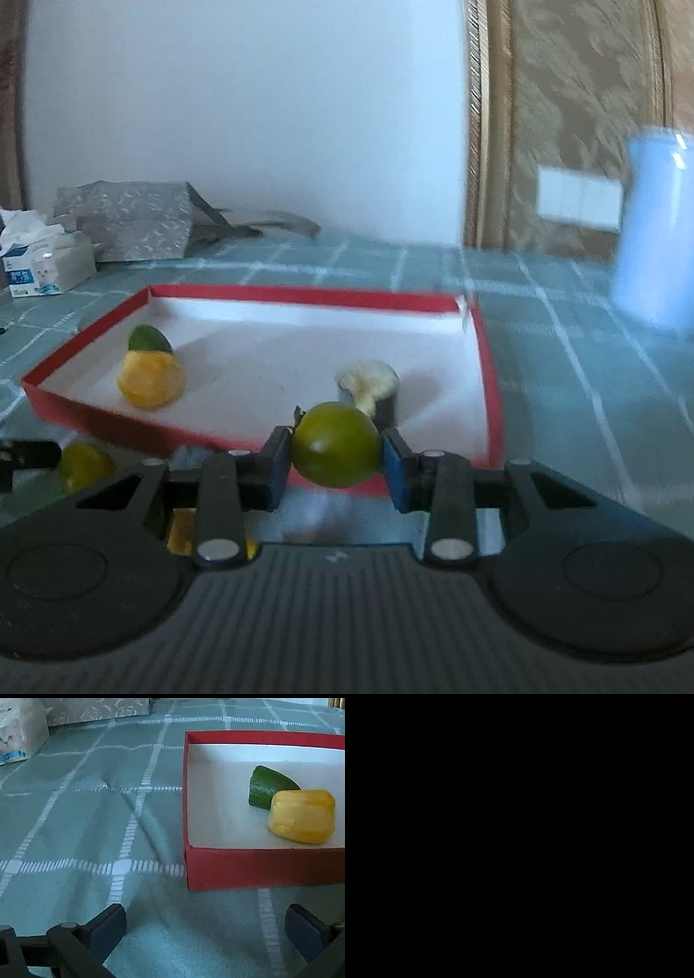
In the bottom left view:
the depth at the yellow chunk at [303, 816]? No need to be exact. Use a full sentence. Seen from the camera, the yellow chunk at [303, 816] lies at a depth of 19 cm.
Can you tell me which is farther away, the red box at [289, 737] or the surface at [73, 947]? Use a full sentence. When the red box at [289, 737] and the surface at [73, 947] are compared by camera distance, the farther is the red box at [289, 737].
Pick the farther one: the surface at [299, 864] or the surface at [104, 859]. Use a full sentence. For the surface at [299, 864] versus the surface at [104, 859], the deeper object is the surface at [104, 859].
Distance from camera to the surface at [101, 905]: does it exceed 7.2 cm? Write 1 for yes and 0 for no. 1
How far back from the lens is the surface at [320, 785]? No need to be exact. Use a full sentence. The range from the camera to the surface at [320, 785] is 27 cm.
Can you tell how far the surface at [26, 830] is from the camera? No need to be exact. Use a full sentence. The surface at [26, 830] has a depth from the camera of 24 cm.
